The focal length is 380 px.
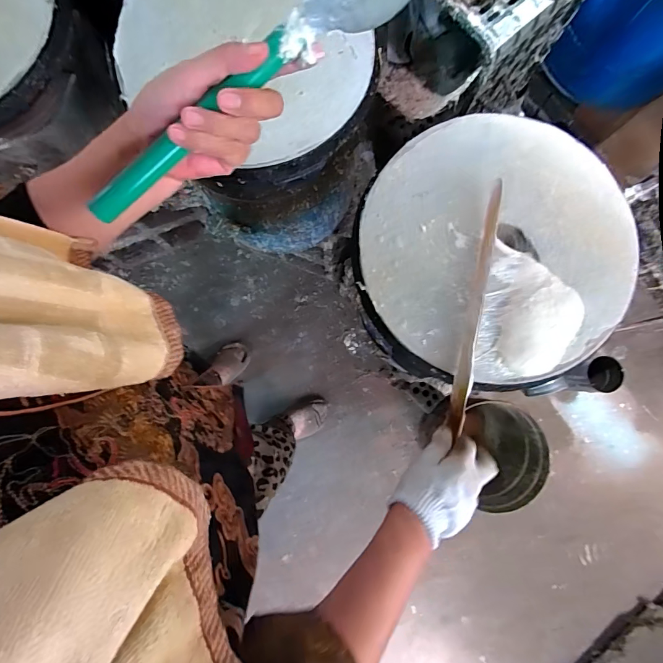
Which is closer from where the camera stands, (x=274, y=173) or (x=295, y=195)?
(x=274, y=173)

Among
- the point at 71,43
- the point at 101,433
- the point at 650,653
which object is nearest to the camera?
the point at 101,433

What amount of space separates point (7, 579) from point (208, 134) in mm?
256

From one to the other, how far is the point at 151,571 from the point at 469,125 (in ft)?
2.006

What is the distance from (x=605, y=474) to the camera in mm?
1303

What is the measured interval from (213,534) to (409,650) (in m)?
1.256

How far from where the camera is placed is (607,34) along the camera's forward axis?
2.652 feet

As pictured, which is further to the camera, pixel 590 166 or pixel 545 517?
pixel 545 517

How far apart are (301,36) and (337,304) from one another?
1.111 m

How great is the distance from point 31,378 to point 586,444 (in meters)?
1.567

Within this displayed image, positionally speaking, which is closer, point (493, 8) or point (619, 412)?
point (493, 8)

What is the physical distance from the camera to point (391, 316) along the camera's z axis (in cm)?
51.7

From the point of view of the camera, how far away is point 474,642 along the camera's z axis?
118.0 cm

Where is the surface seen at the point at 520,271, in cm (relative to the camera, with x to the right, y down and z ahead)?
(25.6, -8.1, 51.5)

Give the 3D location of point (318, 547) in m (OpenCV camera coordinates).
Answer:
(-0.041, 0.698, 1.228)

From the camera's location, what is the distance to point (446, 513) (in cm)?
43.0

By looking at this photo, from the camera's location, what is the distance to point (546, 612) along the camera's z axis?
1179 millimetres

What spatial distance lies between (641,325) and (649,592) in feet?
2.836

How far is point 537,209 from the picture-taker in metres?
0.528

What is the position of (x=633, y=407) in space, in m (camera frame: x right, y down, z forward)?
(1.049, 0.265, 1.320)

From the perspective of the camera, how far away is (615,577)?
1204mm

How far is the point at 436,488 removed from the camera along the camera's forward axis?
0.428m

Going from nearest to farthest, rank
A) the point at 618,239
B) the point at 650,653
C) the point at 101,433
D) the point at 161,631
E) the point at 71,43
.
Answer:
the point at 161,631
the point at 101,433
the point at 618,239
the point at 71,43
the point at 650,653
